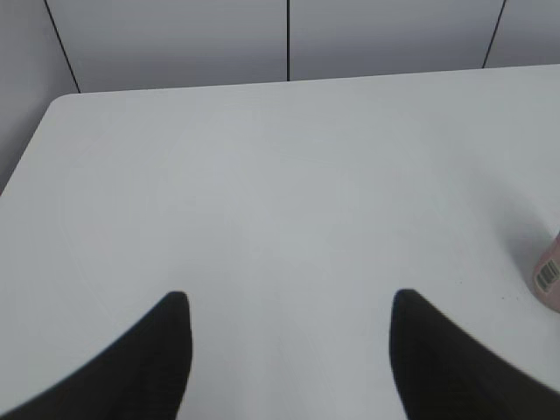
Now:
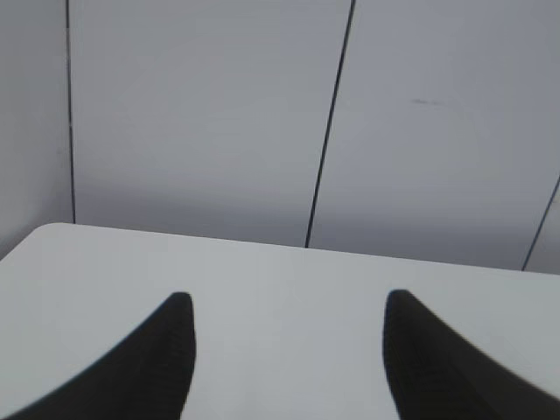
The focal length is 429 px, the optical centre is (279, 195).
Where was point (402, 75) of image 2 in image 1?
out of view
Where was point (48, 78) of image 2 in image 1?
out of view
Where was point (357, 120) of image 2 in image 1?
out of view
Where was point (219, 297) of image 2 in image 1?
[231, 134]
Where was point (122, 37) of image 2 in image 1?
out of view
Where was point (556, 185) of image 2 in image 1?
out of view
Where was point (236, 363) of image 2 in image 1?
[252, 177]
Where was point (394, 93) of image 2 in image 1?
out of view
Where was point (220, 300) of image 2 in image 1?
[233, 135]
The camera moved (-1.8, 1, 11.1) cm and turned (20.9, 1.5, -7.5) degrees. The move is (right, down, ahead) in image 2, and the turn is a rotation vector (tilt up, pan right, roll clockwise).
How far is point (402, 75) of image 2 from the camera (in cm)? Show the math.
In image 1: out of view, so can't triangulate
Depth by eye ~ 57.1 cm
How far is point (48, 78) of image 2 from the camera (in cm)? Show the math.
In image 1: out of view, so can't triangulate
Depth by eye ~ 55.6 cm
